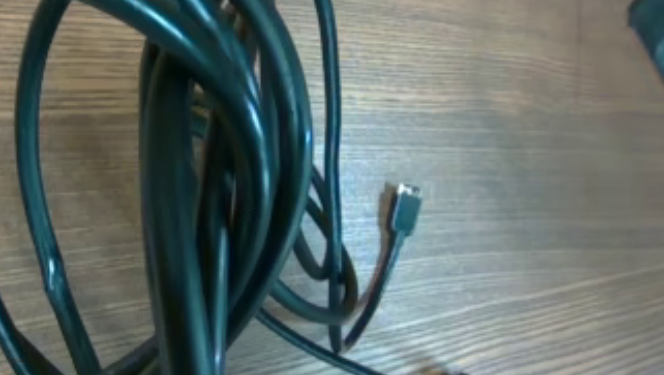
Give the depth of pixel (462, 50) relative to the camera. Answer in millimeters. 420 mm.
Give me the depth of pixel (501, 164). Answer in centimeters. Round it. 45 cm.
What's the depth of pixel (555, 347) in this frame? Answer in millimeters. 490 mm.
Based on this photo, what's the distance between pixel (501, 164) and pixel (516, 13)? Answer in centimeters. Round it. 10 cm.
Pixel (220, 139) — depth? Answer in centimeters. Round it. 10 cm.
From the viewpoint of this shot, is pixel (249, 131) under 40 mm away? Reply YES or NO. NO.
